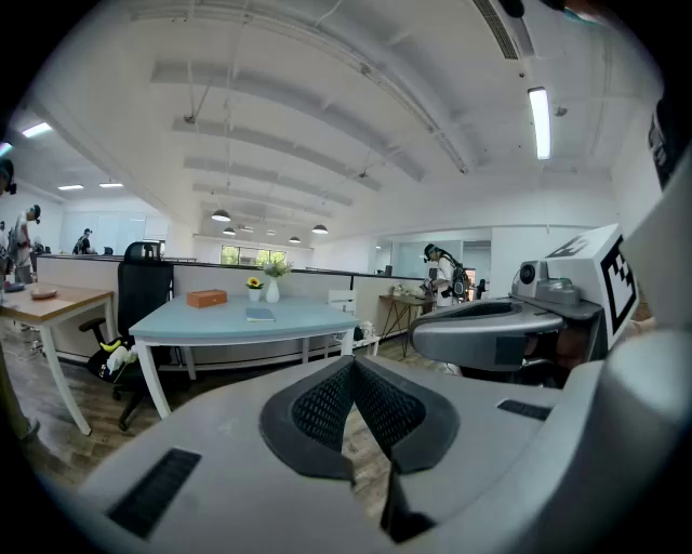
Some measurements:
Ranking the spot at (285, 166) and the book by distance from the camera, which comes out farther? spot at (285, 166)
